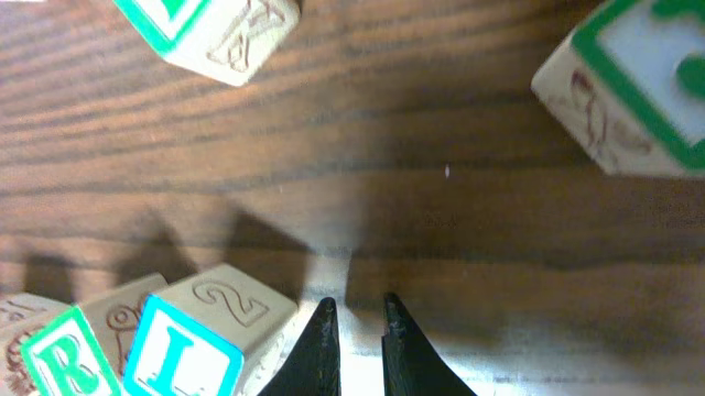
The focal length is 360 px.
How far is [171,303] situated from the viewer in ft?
0.290

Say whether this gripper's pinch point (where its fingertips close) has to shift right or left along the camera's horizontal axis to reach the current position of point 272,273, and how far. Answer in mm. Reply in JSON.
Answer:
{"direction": "left", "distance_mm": 24}

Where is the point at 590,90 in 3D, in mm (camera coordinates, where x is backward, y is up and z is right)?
(-62, 18, 42)

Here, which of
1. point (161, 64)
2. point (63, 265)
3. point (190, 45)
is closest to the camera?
point (190, 45)

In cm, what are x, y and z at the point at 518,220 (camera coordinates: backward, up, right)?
(-9.1, -0.6, 4.3)

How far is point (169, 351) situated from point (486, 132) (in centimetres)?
9.7

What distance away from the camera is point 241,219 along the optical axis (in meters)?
0.114

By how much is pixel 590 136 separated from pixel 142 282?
0.437 ft

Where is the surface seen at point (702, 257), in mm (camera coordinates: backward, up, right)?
(-80, -14, 80)

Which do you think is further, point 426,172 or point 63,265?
point 63,265

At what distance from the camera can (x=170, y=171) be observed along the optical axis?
12.1cm

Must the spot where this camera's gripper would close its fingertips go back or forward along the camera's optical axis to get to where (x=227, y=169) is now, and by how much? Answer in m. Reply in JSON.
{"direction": "forward", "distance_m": 0.019}

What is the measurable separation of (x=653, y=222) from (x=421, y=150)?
0.186 ft

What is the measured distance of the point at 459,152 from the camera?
0.307 ft

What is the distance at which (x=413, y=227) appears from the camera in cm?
9.9

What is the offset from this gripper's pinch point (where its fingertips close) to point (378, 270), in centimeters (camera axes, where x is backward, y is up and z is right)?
(-0.8, 1.4, 0.9)

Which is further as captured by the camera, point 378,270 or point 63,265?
point 63,265

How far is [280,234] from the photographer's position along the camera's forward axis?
0.363 feet

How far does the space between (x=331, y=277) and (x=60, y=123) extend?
119 mm

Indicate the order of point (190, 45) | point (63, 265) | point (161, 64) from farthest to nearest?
point (63, 265) → point (161, 64) → point (190, 45)

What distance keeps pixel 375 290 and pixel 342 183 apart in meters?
0.033

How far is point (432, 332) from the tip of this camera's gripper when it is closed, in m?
0.024

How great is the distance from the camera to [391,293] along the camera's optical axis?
10.2 cm

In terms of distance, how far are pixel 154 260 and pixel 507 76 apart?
126mm

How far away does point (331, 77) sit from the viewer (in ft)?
0.335

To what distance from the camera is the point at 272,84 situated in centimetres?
10.7

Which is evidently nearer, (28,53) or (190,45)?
(190,45)
